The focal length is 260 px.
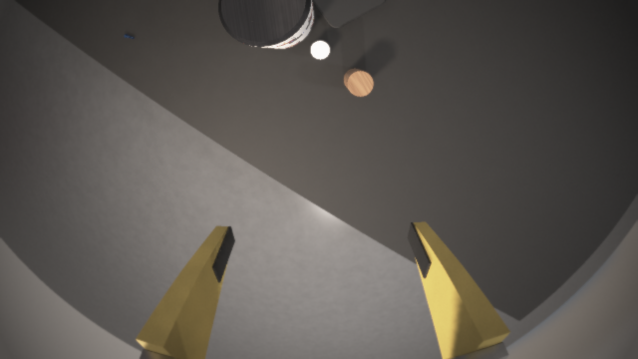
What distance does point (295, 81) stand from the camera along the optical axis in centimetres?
29.2

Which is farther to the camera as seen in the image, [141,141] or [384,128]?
[141,141]

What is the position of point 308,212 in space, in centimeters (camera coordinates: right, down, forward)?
(-5.6, 17.8, 136.9)

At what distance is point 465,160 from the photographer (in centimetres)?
34.0

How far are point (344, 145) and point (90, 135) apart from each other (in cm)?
165.3

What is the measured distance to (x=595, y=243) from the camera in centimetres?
46.7

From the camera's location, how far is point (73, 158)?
119.2 cm

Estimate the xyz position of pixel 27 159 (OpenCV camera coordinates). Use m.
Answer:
(-2.490, -0.175, 1.175)

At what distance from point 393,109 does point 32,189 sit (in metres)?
2.932

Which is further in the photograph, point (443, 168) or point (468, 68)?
point (443, 168)

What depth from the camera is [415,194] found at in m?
0.367

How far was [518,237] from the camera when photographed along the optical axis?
421mm

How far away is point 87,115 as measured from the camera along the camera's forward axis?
1067 mm

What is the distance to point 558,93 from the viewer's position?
0.280 m

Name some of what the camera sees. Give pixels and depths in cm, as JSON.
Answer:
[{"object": "cap", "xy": [320, 50], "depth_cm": 25.7}, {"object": "can", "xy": [267, 21], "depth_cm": 16.7}, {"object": "cylinder", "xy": [358, 82], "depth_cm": 25.3}]

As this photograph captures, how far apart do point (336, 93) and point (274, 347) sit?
2601 mm

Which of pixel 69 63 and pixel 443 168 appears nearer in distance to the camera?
pixel 443 168

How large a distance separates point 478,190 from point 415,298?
1.742 meters
